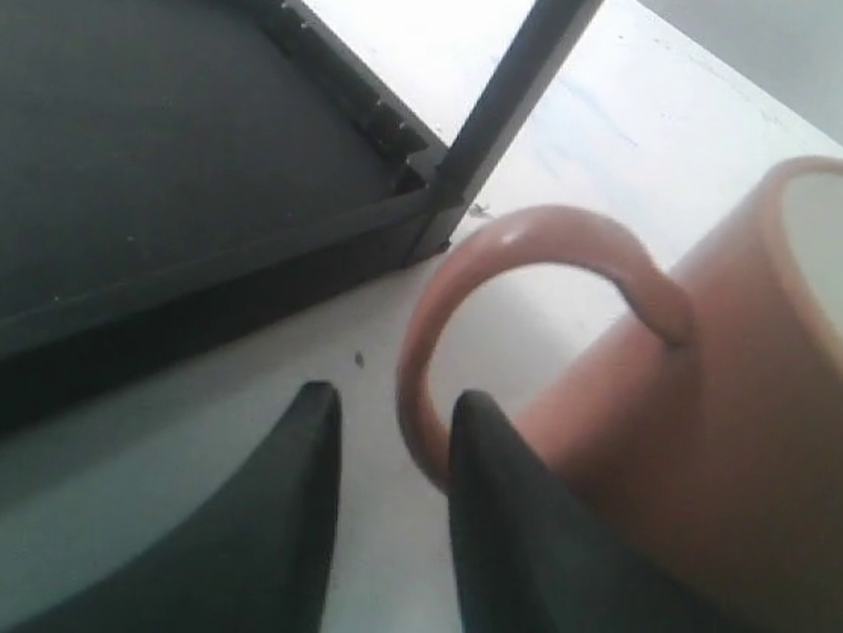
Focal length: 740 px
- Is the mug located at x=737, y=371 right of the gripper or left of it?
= right
